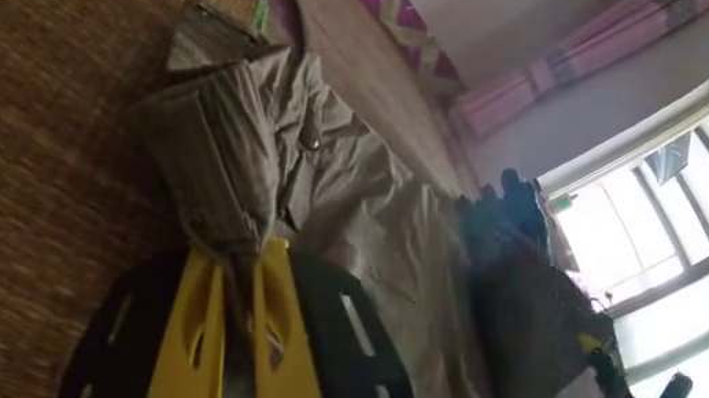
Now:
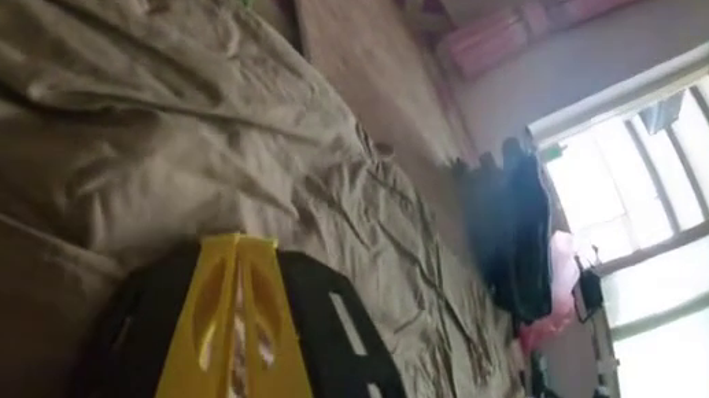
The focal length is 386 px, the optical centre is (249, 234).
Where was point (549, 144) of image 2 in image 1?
[559, 195]
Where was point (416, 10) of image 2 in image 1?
[429, 74]
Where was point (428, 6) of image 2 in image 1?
[441, 70]
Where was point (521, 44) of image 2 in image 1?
[529, 101]
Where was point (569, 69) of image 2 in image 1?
[576, 122]
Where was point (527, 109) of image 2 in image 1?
[536, 163]
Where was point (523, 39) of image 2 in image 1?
[530, 96]
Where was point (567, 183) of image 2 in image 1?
[576, 230]
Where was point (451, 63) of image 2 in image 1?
[463, 124]
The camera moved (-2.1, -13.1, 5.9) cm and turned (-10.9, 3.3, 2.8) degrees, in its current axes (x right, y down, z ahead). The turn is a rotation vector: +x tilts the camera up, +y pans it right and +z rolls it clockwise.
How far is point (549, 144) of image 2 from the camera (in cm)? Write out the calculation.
In image 1: (559, 195)
Lens distortion: too large to triangulate
Estimated depth ≈ 164.3 cm
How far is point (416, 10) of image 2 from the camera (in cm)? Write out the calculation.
In image 1: (429, 74)
Lens distortion: too large to triangulate
Estimated depth ≈ 186.5 cm
